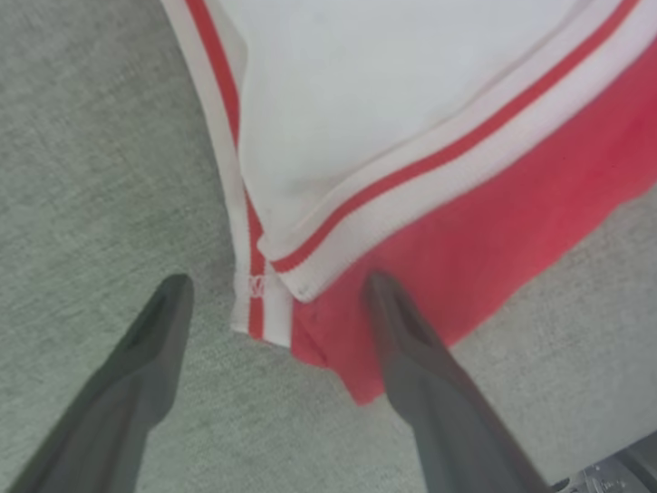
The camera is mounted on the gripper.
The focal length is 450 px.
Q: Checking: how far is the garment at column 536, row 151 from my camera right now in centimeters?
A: 11.1 cm
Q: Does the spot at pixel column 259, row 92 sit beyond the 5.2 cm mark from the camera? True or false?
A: true
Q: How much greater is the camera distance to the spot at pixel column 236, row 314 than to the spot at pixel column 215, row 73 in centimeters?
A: 2.1 cm
